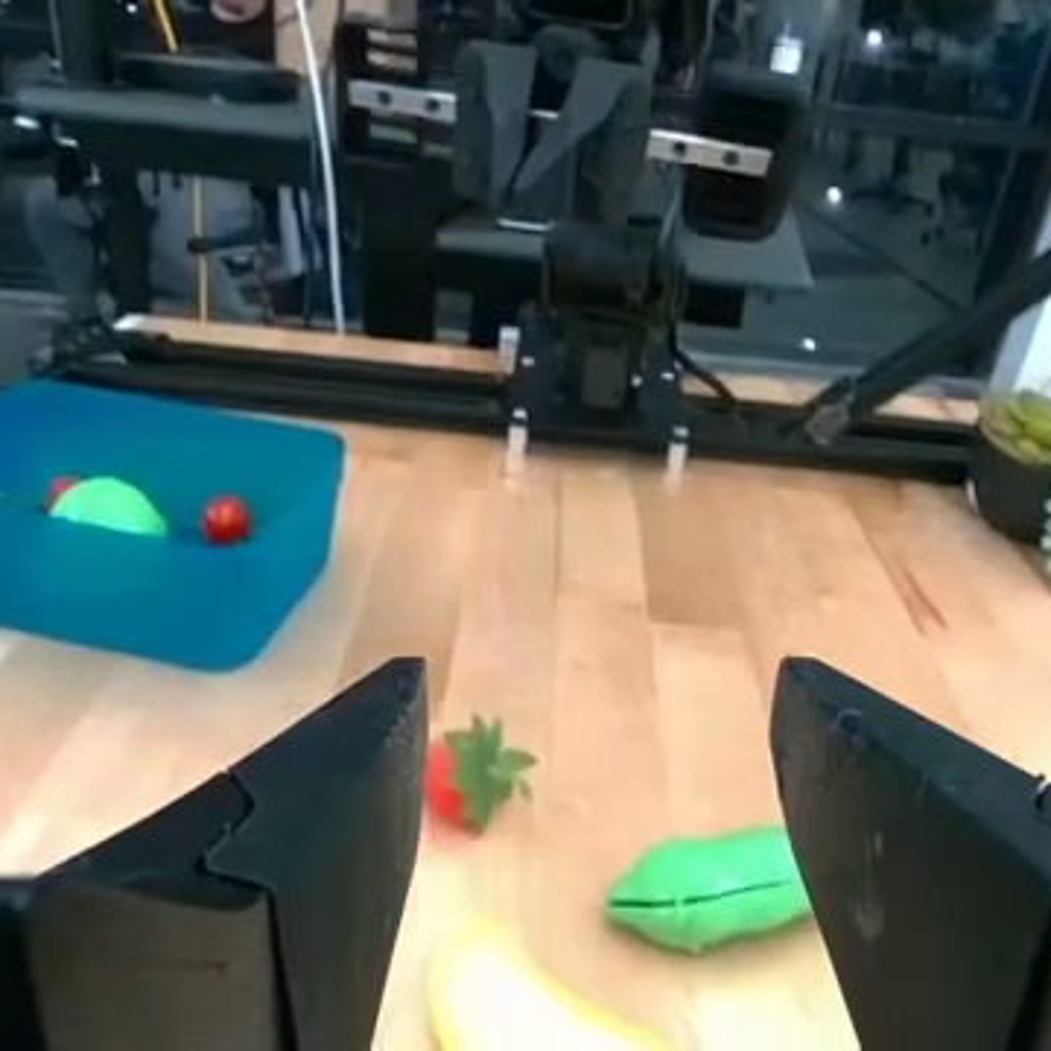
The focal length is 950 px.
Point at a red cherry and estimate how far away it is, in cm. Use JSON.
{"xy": [229, 515], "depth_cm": 48.3}
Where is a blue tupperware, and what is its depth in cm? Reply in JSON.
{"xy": [176, 599], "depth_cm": 38.5}
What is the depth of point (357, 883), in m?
0.076
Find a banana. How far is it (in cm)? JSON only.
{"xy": [506, 1008], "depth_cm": 25.2}
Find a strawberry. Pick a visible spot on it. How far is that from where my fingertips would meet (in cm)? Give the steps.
Where the fingertips would meet: pixel (607, 700), depth ≈ 11.0 cm
Strawberry: pixel (474, 769), depth ≈ 33.4 cm
Ahead = object depth - fingertip depth = 33.4 - 11.0 = 22.4 cm
Right of the fingertips ≈ -2.6 cm
Down from the fingertips ≈ 6.4 cm
Total distance = √(ahead² + right² + down²) = √(22.4² + (-2.6)² + 6.4²) = 23.4 cm
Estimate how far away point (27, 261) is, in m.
3.305
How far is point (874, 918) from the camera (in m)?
0.081
